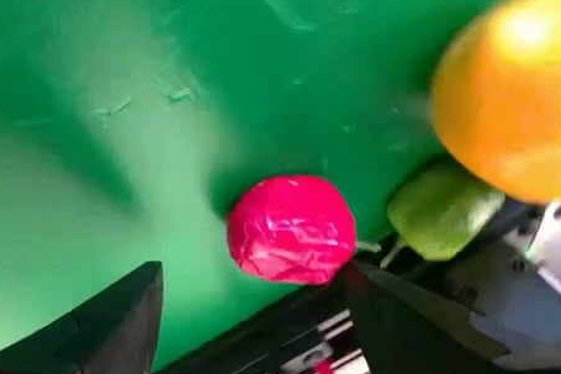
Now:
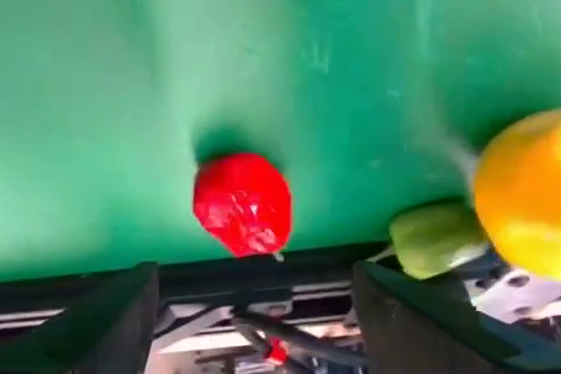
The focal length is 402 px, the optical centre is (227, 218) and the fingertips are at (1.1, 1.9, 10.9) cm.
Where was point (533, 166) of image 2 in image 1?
[485, 83]
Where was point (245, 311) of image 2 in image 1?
out of view
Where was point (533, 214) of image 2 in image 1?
[515, 138]
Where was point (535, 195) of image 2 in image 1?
[506, 116]
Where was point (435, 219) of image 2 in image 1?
[429, 188]
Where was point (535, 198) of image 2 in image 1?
[507, 119]
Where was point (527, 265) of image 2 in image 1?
[551, 195]
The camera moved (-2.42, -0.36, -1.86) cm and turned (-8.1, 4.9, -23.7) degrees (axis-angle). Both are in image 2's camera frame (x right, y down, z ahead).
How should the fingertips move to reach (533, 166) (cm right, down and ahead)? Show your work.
Match in image 1: (485, 83)
Lens distortion: small
Corrected for the turn = (485, 83) rotated by (8.1, -4.9, 23.7) degrees = (491, 137)
Parallax in x = 491 - 533 = -42 px
Pixels from centre = 491 - 227 = 264 px
Depth = (focal length * move right - pixels from centre * move ahead) / parallax = (402 * (-2.42) - 264 * (-1.86)) / (-42) = (-972.84 - (-491.04)) / (-42) = -481.8 / (-42) = 11.5 cm
Right of the camera = (x - centre x) * depth / focal length = (533 - 227) * 11.5 / 402 = 8.8 cm
Down from the camera = (y - centre y) * depth / focal length = (166 - 218) * 11.5 / 402 = -1.5 cm
From the fingertips = (right, down, depth) - fingertips = (8.8, -1.5, 11.5) - (1.1, 1.9, 10.9) = (7.7, -3.4, 0.6) cm
Is that point where the fingertips would close? no
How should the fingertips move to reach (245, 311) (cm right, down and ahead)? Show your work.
Match in image 1: out of view, so can't triangulate
Depth ~ 19.3 cm
Right of the camera = (x - centre x) * depth / focal length = (245 - 227) * 19.3 / 402 = 0.9 cm
Down from the camera = (y - centre y) * depth / focal length = (311 - 218) * 19.3 / 402 = 4.5 cm
From the fingertips = (right, down, depth) - fingertips = (0.9, 4.5, 19.3) - (1.1, 1.9, 10.9) = (-0.2, 2.6, 8.4) cm
Is that point where the fingertips would close? no
